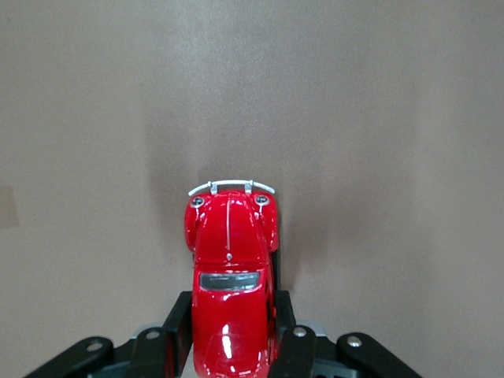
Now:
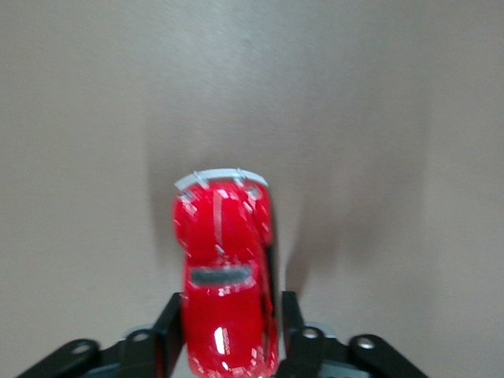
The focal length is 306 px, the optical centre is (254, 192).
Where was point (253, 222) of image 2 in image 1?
moved
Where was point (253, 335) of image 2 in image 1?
moved
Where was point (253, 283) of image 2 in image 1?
moved
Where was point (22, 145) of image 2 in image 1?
out of view
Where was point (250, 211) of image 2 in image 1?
moved
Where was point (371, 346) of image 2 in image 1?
on the gripper
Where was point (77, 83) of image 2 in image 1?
out of view
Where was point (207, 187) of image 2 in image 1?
moved
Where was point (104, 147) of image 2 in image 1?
out of view
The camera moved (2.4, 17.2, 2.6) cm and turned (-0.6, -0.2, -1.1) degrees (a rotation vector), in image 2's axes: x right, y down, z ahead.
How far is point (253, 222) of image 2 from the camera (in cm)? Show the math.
In image 1: it moved, so can't triangulate
Depth by eye ~ 13.7 cm
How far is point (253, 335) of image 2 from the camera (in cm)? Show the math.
In image 1: it moved, so can't triangulate
Depth by eye ~ 13.3 cm
